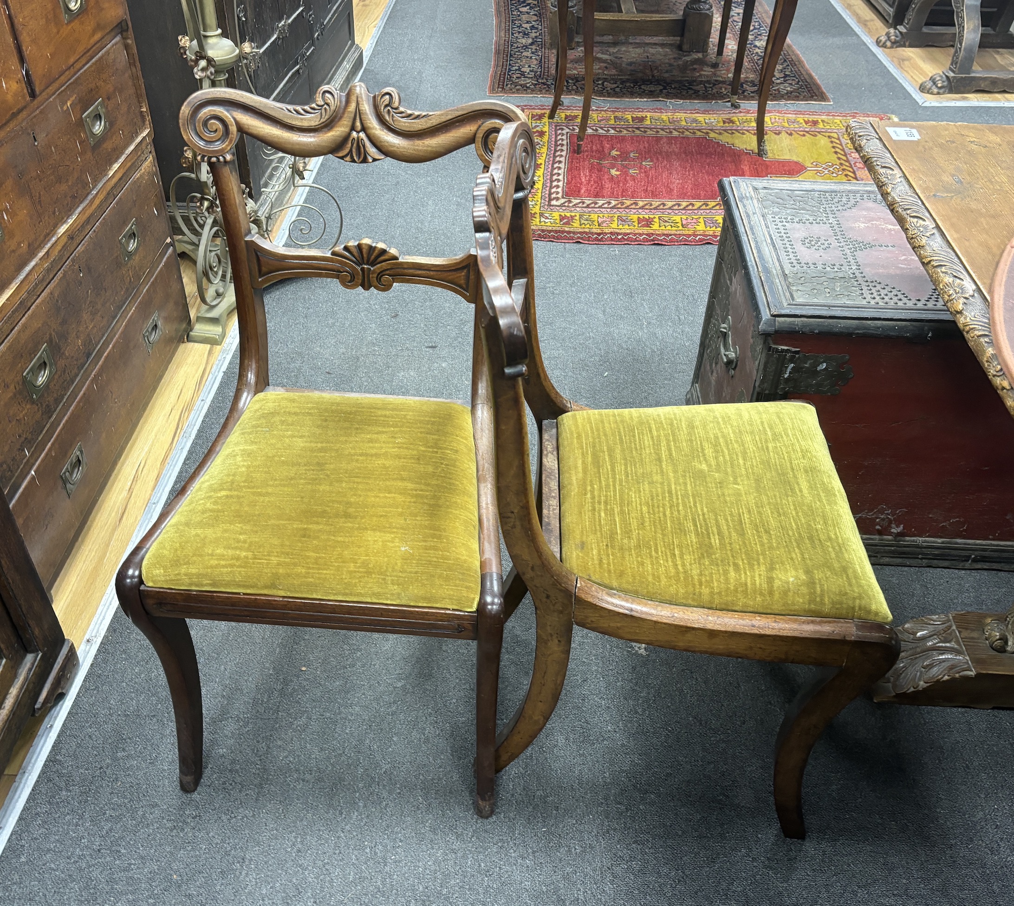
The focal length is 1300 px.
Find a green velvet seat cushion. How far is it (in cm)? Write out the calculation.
Pixel: (334, 504)
Endpoints: (160, 534), (477, 488)
Size in pixels = √((477 - 160)² + (534 - 488)²) = 320 px
Physical size ≈ 42.2 cm
Depth = focal length × physical size / size in pixels = 1300 × 42.2 / 320 = 171.4 cm
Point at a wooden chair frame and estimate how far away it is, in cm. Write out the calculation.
Pixel: (365, 271)
Endpoints: (193, 787), (340, 93)
Size in pixels = √((340 - 193)² + (787 - 93)²) = 709 px
Physical size ≈ 97.5 cm
Depth = focal length × physical size / size in pixels = 1300 × 97.5 / 709 = 178.8 cm
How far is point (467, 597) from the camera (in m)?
1.639
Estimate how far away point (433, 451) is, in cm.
181.0
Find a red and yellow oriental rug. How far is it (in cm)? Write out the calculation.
Pixel: (670, 170)
Endpoints: (533, 189), (886, 119)
Size in pixels = √((886 - 533)² + (189 - 119)²) = 360 px
Physical size ≈ 102.3 cm
Depth = focal length × physical size / size in pixels = 1300 × 102.3 / 360 = 369.4 cm
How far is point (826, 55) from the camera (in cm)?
460.9
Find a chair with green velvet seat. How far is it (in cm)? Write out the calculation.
Pixel: (329, 454)
Endpoints: (193, 788), (355, 84)
Size in pixels = √((355 - 193)² + (788 - 84)²) = 722 px
Physical size ≈ 97.4 cm
Depth = focal length × physical size / size in pixels = 1300 × 97.4 / 722 = 175.4 cm
